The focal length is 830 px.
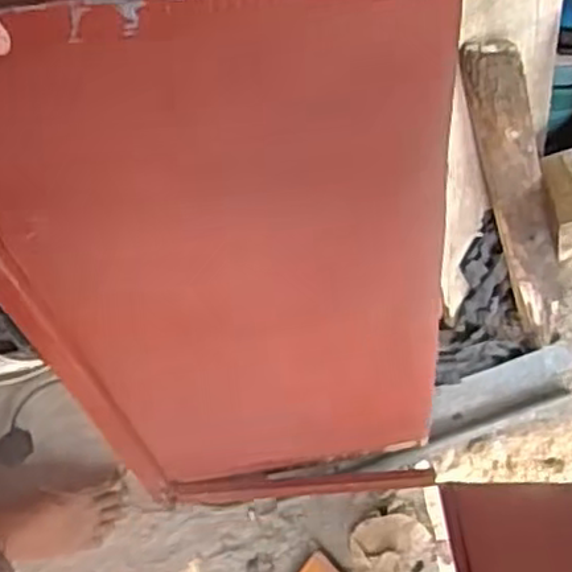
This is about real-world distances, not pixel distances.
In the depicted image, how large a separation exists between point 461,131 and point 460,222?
0.574ft

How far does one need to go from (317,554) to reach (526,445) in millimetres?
375

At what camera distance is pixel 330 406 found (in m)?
1.075

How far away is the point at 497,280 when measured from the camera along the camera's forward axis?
1271mm

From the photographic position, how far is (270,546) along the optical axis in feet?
4.151

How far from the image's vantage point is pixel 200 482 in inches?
48.80

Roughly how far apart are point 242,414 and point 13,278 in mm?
412

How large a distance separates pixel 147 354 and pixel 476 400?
62.6cm

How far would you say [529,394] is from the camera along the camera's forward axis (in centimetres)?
132.4

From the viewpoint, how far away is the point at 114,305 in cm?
83.7

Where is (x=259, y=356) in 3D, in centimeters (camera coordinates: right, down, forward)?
(-3.1, 8.1, 94.8)

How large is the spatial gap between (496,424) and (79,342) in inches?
28.05

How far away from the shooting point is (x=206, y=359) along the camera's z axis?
94.8 centimetres

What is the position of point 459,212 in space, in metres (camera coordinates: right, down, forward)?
(0.241, -0.101, 1.175)

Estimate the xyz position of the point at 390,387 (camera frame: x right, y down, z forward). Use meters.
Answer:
(0.130, 0.129, 1.043)

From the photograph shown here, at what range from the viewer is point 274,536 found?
126.8cm

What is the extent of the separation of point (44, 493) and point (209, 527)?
0.254m

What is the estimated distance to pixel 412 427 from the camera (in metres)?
1.210
